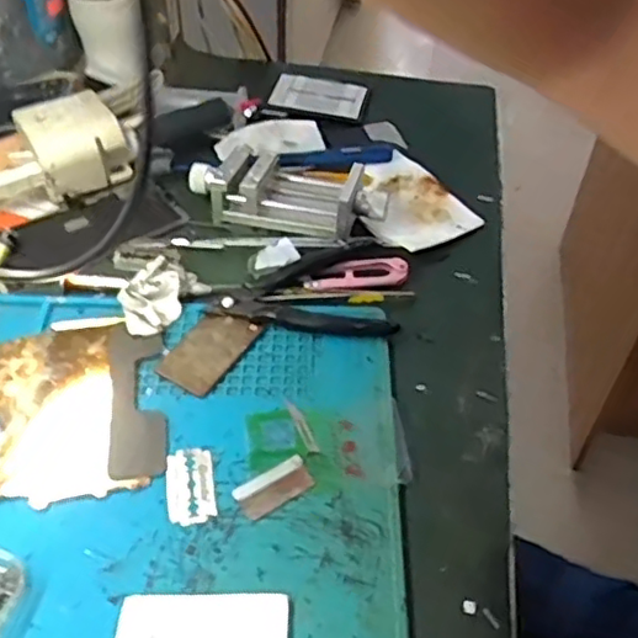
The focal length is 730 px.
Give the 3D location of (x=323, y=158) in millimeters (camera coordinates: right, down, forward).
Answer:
(3, -122, 554)

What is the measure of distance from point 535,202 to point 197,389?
2.319 feet

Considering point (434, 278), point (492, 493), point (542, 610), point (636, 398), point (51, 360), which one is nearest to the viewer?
point (492, 493)

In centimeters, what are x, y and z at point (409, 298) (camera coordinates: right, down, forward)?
(5.8, -1.3, 47.1)

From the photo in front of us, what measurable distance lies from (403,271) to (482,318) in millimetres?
60

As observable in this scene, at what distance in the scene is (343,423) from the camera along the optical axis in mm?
411

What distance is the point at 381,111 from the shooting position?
2.201ft

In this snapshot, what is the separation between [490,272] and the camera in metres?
0.504

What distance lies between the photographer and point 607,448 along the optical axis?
1.283 m

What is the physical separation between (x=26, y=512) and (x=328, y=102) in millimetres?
402

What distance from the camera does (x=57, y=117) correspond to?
0.519 m

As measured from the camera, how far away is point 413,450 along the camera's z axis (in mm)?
402

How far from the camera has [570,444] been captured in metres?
1.267

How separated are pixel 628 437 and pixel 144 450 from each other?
3.601 feet

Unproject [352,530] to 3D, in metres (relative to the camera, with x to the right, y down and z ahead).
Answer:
(0.017, 0.105, 0.372)

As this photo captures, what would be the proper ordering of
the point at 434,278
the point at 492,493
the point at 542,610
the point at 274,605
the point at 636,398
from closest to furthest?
the point at 274,605 < the point at 492,493 < the point at 434,278 < the point at 542,610 < the point at 636,398

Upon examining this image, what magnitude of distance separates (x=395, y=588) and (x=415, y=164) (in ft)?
1.068

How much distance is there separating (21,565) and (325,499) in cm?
14.5

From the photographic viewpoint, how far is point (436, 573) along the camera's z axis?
0.359 metres

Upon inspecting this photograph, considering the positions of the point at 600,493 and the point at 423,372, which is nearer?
the point at 423,372

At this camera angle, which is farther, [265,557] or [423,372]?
[423,372]

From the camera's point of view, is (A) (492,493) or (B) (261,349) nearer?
(A) (492,493)

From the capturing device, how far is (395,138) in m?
0.588
